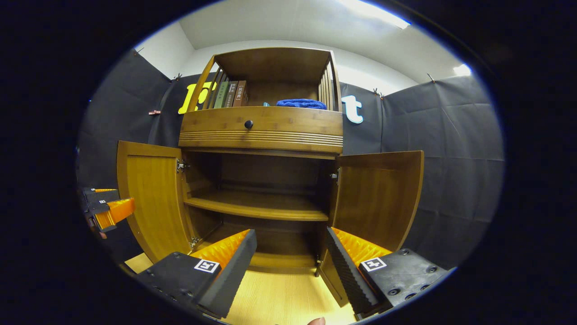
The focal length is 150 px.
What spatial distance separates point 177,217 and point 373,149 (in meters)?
1.363

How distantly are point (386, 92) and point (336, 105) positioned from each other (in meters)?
1.264

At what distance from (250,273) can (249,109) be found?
68.7 cm

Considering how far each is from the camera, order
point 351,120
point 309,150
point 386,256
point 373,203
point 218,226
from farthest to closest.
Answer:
point 351,120, point 218,226, point 309,150, point 373,203, point 386,256

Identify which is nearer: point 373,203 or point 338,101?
point 373,203

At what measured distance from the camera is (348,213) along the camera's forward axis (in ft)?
1.042

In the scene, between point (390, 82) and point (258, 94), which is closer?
point (258, 94)

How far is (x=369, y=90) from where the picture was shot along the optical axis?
1103 mm

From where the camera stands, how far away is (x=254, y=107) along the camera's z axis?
1.275ft

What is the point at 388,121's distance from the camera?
1.021 metres

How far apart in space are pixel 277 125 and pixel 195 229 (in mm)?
565

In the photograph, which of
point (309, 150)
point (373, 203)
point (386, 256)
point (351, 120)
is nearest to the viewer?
point (386, 256)

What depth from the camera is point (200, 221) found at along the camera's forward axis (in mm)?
516

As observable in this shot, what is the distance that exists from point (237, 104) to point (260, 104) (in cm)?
20.7

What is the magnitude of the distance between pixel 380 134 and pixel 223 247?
1383mm

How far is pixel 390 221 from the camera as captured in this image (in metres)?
0.175

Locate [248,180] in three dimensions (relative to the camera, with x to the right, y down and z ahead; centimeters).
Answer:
(-22.8, 8.9, 76.9)

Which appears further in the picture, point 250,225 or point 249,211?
point 250,225

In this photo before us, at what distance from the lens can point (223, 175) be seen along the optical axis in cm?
75.5

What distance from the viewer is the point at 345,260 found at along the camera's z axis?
0.253 feet

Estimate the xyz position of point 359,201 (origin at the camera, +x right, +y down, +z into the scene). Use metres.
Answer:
(0.152, 0.087, 0.279)

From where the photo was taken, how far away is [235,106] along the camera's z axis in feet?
1.998

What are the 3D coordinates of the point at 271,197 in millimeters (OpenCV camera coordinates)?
(-85, 166, 665)
